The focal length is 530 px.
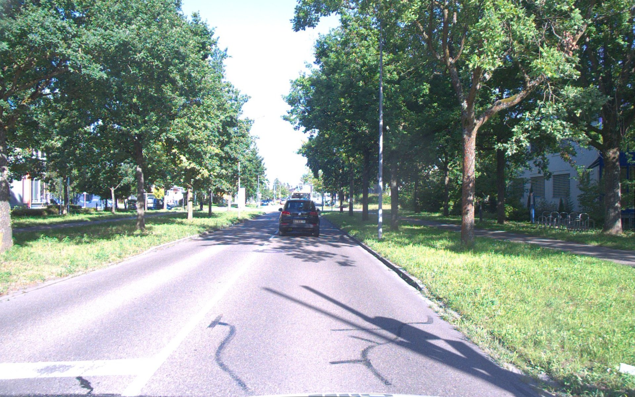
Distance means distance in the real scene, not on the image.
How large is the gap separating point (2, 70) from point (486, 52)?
12.5 m

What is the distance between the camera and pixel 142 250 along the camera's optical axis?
1699 cm

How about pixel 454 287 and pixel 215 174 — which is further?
pixel 215 174

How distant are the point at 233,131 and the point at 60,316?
1200 inches

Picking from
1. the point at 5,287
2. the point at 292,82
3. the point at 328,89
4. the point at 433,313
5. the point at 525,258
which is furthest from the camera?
the point at 292,82

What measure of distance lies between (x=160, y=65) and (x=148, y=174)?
1769cm

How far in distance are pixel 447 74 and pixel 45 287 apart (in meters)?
12.1

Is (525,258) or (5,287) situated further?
(525,258)

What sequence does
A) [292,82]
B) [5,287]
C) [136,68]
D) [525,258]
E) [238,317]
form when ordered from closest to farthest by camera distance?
1. [238,317]
2. [5,287]
3. [525,258]
4. [136,68]
5. [292,82]

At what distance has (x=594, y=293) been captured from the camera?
26.5 ft

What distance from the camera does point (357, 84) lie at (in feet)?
73.4

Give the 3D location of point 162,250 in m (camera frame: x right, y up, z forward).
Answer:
(-5.42, -1.78, 18.10)

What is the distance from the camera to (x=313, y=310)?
305 inches

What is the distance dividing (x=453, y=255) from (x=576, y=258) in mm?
3017

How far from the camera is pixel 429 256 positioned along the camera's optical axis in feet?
44.3

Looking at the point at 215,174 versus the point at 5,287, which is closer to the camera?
the point at 5,287

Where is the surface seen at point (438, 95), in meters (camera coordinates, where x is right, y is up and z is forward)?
(5.71, 4.69, 26.45)

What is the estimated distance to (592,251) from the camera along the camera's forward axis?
1640 cm

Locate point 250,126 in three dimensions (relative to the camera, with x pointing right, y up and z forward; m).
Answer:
(-5.54, 5.02, 41.02)

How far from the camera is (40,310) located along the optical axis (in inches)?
311

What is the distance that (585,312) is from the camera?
699 cm

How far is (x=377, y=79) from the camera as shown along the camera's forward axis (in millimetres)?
23782

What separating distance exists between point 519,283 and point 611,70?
16186mm
